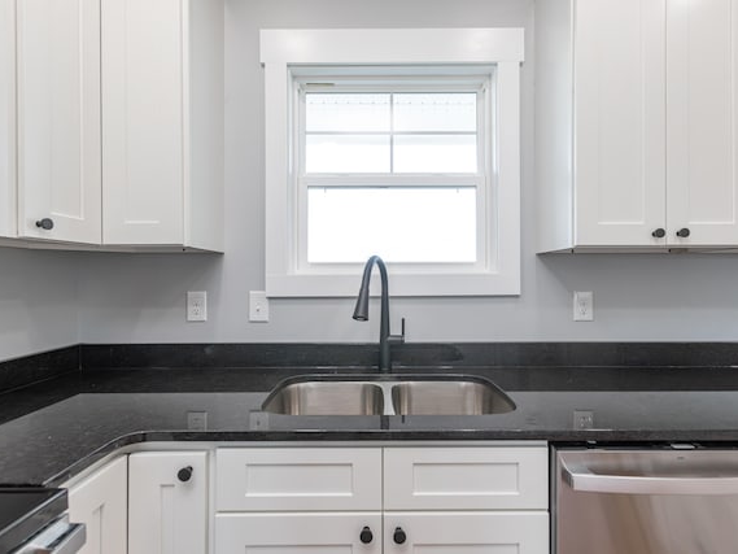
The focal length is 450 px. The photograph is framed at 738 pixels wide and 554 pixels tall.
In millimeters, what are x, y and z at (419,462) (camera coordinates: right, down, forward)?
(129, 470, 1132)

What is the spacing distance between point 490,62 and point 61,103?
4.96 feet

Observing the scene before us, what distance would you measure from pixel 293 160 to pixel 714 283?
1808mm

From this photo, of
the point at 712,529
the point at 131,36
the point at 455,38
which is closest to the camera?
the point at 712,529

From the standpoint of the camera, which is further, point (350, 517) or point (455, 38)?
point (455, 38)

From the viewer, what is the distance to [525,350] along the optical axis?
5.97 feet

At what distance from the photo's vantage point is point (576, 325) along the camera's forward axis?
1825 millimetres

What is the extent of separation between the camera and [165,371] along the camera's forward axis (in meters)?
1.78

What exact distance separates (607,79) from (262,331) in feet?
5.10

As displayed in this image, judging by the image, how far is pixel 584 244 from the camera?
1.48 meters

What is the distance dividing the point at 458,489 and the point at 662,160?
4.04ft

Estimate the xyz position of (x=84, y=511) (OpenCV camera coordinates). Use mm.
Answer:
(-605, 501, 972)

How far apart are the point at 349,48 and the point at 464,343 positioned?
128cm

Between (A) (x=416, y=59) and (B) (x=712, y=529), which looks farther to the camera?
(A) (x=416, y=59)

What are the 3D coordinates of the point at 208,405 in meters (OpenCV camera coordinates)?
(-0.47, 0.37, 1.32)

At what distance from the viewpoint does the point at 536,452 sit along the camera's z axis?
1.12 m

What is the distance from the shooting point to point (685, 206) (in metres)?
1.46

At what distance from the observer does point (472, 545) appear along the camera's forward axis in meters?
1.12

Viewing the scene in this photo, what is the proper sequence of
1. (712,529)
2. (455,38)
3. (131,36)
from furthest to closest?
(455,38) > (131,36) > (712,529)

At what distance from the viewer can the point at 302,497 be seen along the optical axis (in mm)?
1132

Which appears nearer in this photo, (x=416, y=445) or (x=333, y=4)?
(x=416, y=445)

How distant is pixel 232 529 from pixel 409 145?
1528 mm

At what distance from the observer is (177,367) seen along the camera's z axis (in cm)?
183
